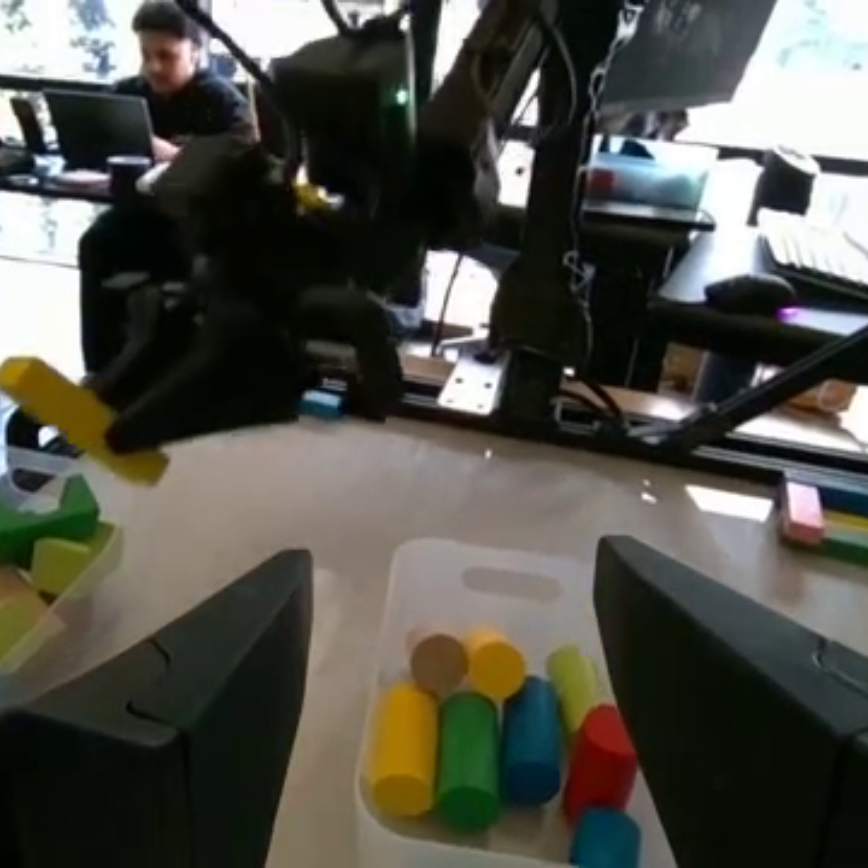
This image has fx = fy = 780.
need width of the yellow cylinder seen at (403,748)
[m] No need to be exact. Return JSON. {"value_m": 0.03}
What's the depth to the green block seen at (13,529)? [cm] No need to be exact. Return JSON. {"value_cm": 43}
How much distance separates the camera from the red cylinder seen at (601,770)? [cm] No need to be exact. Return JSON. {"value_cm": 35}
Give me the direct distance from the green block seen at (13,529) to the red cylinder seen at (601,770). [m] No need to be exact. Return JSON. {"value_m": 0.32}
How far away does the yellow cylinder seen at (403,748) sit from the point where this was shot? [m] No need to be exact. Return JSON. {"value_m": 0.37}
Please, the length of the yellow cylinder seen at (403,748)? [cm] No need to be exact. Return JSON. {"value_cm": 6}
